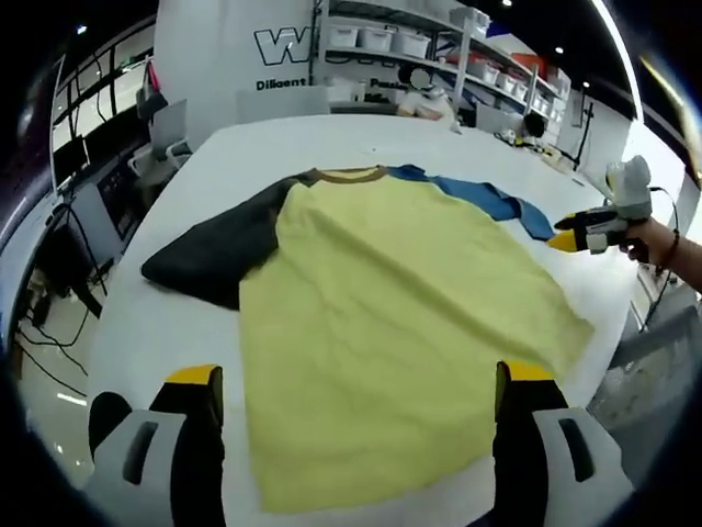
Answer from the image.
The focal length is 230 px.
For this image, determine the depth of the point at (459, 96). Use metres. 1.880
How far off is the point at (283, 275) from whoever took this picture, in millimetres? 209
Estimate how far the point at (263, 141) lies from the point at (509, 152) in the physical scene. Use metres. 1.017
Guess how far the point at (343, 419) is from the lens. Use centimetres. 13.0
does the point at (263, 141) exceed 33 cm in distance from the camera Yes.
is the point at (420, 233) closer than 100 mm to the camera No.
